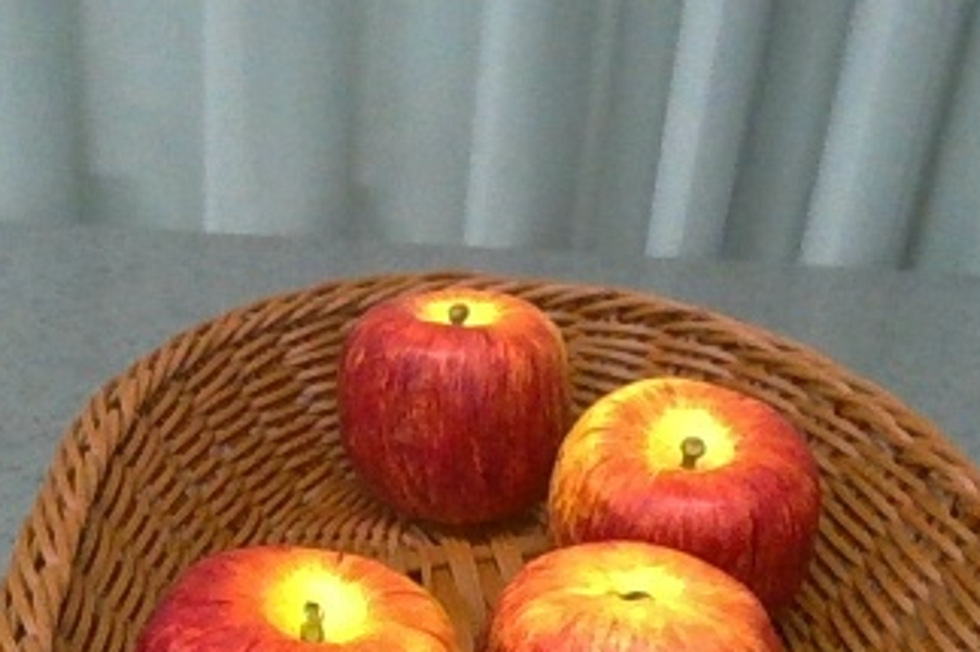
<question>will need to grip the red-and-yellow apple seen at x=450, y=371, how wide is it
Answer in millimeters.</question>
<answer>68 millimeters</answer>
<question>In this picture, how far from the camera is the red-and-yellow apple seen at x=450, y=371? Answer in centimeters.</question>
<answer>33.9 centimeters</answer>
